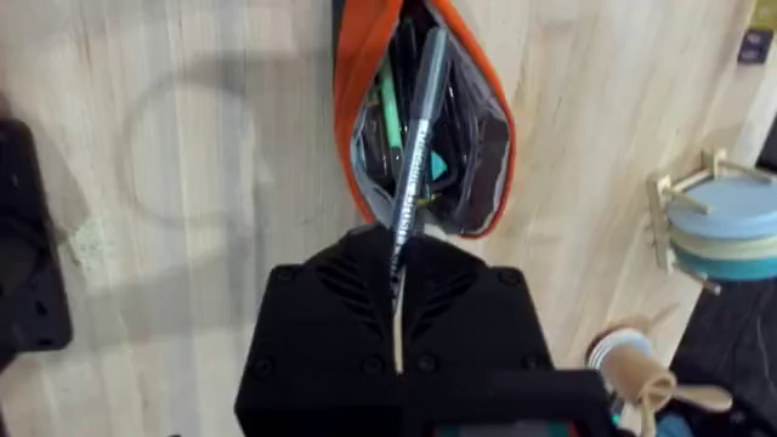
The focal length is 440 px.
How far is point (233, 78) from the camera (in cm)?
34.0
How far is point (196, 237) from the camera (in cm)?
38.2
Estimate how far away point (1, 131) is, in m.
0.309
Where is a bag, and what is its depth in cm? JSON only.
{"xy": [381, 28], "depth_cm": 27.1}
